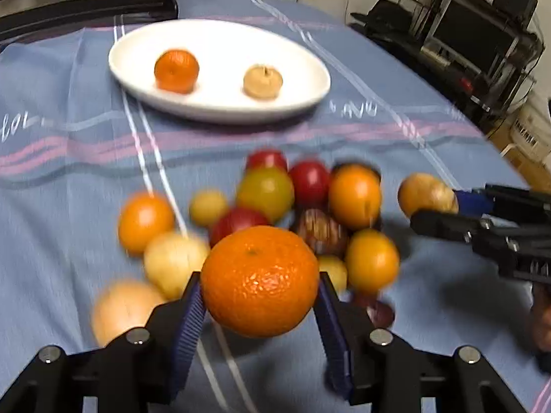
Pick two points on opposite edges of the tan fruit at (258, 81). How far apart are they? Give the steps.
Actual span: about 4.1 cm
Opposite edges: (243, 80), (282, 85)
Span in the image = sqrt((282 - 243)^2 + (85 - 80)^2) = 39 px
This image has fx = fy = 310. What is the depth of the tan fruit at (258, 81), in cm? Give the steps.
Depth = focal length * actual span / span in the image = 310 * 4.1 / 39 = 32.6 cm
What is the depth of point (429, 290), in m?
0.202
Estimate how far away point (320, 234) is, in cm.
19.7
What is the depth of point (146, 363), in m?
0.066
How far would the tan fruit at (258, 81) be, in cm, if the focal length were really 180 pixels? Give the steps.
Depth = focal length * actual span / span in the image = 180 * 4.1 / 39 = 18.9 cm
